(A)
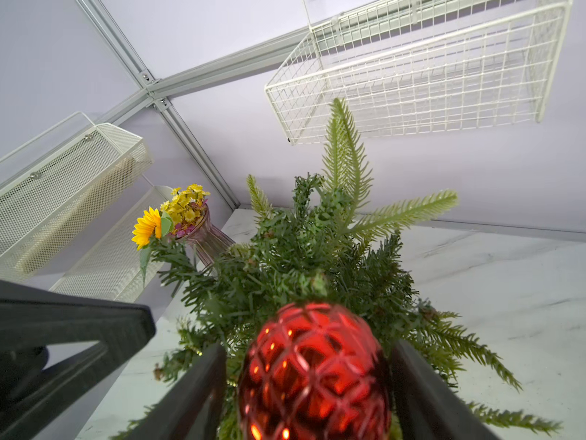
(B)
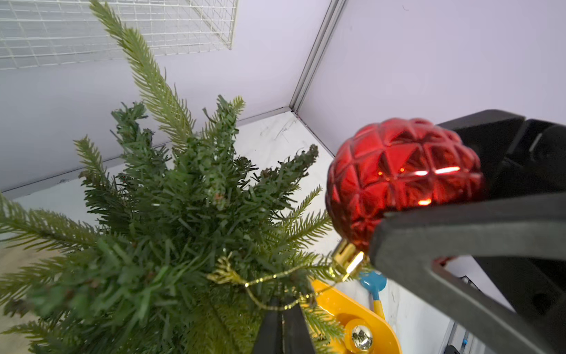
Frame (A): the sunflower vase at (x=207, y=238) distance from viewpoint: 54.9cm
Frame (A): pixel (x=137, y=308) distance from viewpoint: 12.1cm
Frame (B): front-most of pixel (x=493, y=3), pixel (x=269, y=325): pixel (x=269, y=325)
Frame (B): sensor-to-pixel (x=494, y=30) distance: 44.3cm
